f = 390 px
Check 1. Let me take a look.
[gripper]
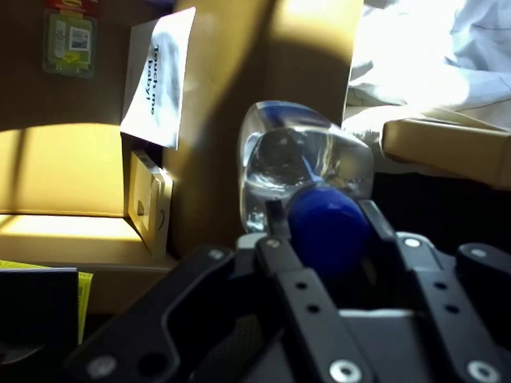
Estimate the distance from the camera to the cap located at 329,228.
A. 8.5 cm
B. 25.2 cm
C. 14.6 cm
C
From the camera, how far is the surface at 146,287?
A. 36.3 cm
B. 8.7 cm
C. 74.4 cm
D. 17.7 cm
C
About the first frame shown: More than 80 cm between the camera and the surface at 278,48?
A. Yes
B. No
B
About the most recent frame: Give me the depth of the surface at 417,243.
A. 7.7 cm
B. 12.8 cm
B
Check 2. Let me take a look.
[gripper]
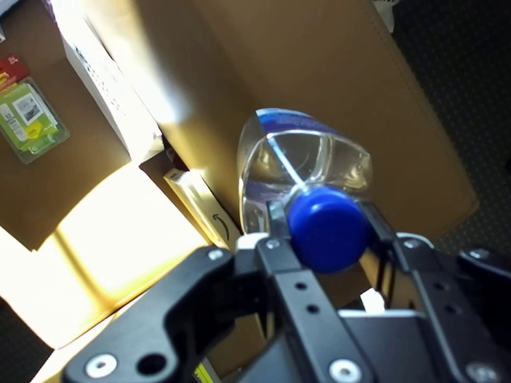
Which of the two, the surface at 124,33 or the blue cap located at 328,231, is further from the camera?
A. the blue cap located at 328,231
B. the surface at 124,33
B
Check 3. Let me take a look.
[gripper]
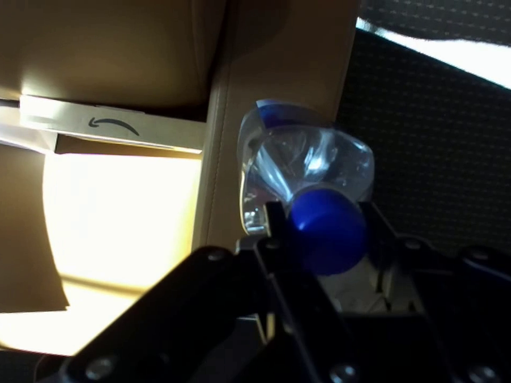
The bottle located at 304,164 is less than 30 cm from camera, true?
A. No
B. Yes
B
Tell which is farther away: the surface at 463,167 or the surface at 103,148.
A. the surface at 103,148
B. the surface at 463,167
B
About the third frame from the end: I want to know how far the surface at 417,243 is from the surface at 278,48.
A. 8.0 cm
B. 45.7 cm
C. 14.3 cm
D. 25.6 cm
B
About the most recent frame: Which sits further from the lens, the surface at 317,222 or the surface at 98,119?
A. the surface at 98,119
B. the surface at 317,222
A
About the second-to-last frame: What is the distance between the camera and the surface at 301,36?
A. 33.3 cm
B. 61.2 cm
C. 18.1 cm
A
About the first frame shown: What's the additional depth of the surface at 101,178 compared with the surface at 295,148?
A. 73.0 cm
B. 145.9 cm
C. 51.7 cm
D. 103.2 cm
A
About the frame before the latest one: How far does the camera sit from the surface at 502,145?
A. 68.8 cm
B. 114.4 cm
B
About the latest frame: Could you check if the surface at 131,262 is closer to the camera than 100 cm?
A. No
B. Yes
B
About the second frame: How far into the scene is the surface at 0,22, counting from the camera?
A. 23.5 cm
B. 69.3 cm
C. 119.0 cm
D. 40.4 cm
B
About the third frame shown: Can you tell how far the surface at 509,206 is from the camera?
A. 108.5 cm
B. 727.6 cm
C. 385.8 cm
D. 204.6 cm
A
